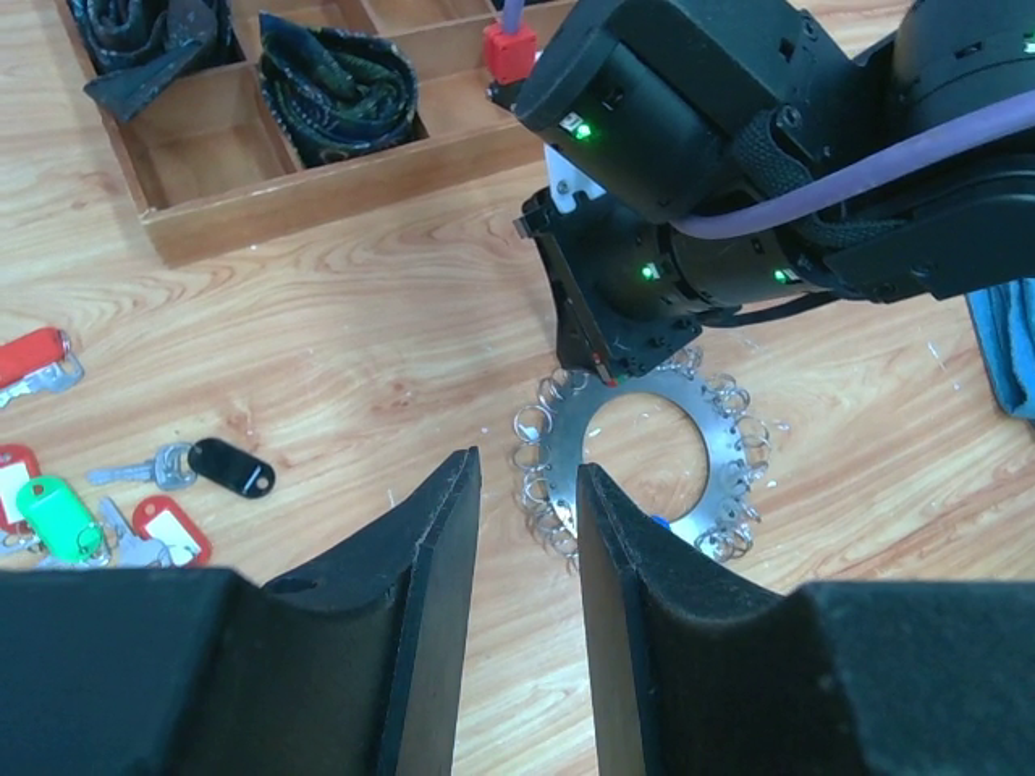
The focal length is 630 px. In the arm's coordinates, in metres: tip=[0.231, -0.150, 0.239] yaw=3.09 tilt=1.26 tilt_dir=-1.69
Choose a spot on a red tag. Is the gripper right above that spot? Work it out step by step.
Red tag: pixel (159, 518)
Spot straight below the gripper: (443, 571)
Gap right in the picture ≈ -0.152 m
Gap up in the picture ≈ 0.019 m
Picture right, in the arm's axes = (cos(yaw), sin(yaw)) = (cos(3.09), sin(3.09)) = (-0.999, 0.052)
Picture up, in the arm's axes = (-sin(yaw), cos(yaw)) = (-0.052, -0.999)
Move = gap right × picture right + gap up × picture up = -0.152 × (-0.999, 0.052) + 0.019 × (-0.052, -0.999) = (0.151, -0.027) m
Goal = tip + move = (0.231, -0.150) + (0.151, -0.027) = (0.382, -0.177) m
Distance to move = √(0.151² + (-0.027)²) = 0.153 m
Lined up (within 0.02 m)? 0.153 ≥ 0.02, so no
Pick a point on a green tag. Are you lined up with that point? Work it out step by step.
Green tag: pixel (52, 508)
Spot straight below the gripper: (443, 571)
Gap right in the picture ≈ -0.201 m
Gap up in the picture ≈ 0.020 m
Picture right, in the arm's axes = (cos(yaw), sin(yaw)) = (cos(3.09), sin(3.09)) = (-0.999, 0.052)
Picture up, in the arm's axes = (-sin(yaw), cos(yaw)) = (-0.052, -0.999)
Move = gap right × picture right + gap up × picture up = -0.201 × (-0.999, 0.052) + 0.020 × (-0.052, -0.999) = (0.200, -0.030) m
Goal = tip + move = (0.231, -0.150) + (0.200, -0.030) = (0.431, -0.180) m
Distance to move = √(0.200² + (-0.030)²) = 0.202 m
Lined up (within 0.02 m)? 0.202 ≥ 0.02, so no
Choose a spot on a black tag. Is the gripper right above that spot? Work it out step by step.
Black tag: pixel (223, 464)
Spot straight below the gripper: (443, 571)
Gap right in the picture ≈ -0.125 m
Gap up in the picture ≈ 0.050 m
Picture right, in the arm's axes = (cos(yaw), sin(yaw)) = (cos(3.09), sin(3.09)) = (-0.999, 0.052)
Picture up, in the arm's axes = (-sin(yaw), cos(yaw)) = (-0.052, -0.999)
Move = gap right × picture right + gap up × picture up = -0.125 × (-0.999, 0.052) + 0.050 × (-0.052, -0.999) = (0.122, -0.056) m
Goal = tip + move = (0.231, -0.150) + (0.122, -0.056) = (0.353, -0.206) m
Distance to move = √(0.122² + (-0.056)²) = 0.134 m
Lined up (within 0.02 m)? 0.134 ≥ 0.02, so no
